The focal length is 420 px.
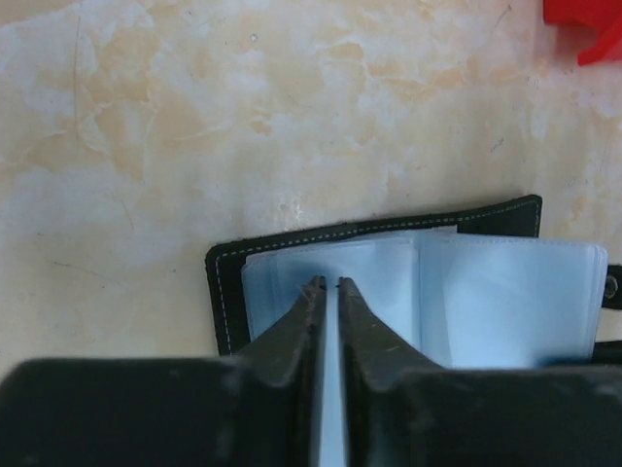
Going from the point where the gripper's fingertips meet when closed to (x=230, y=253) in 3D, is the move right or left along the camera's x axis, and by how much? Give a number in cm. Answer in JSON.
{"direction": "left", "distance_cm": 3.4}

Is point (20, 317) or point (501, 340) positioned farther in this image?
point (501, 340)

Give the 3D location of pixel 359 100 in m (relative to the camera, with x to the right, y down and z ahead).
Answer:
(0.018, -0.051, 0.160)

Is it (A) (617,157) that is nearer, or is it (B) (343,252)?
(B) (343,252)

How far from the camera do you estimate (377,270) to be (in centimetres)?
15.9

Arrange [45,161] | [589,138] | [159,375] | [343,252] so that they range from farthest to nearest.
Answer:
[589,138]
[343,252]
[45,161]
[159,375]

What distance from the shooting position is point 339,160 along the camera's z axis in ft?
0.52

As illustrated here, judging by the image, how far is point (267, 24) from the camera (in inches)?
5.60

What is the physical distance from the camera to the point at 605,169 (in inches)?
9.10

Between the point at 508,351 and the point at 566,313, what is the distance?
0.090ft

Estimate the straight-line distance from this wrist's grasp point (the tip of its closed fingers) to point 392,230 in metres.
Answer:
0.04

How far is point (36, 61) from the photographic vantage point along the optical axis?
0.12 metres

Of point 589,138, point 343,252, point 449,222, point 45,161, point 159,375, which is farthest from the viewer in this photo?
point 589,138

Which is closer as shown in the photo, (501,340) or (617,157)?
(501,340)

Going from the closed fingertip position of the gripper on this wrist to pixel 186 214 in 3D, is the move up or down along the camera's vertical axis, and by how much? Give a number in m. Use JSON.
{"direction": "up", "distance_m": 0.025}

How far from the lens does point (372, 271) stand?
0.16 meters

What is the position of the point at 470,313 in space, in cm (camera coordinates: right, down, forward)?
(6.5, 3.3, 16.8)

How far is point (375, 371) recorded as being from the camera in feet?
0.24

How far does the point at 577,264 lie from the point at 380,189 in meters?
0.08

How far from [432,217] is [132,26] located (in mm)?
129

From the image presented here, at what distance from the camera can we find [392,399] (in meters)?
0.04

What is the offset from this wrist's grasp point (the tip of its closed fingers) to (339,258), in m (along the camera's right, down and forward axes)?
(0.004, -0.010, 0.005)

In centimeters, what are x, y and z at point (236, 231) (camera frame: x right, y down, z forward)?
(-2.5, -0.1, 14.5)

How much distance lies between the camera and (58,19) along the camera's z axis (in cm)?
11.8

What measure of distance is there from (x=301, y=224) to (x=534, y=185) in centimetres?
12.9

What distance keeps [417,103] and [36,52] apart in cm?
13.1

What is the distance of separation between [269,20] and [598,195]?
20.4 centimetres
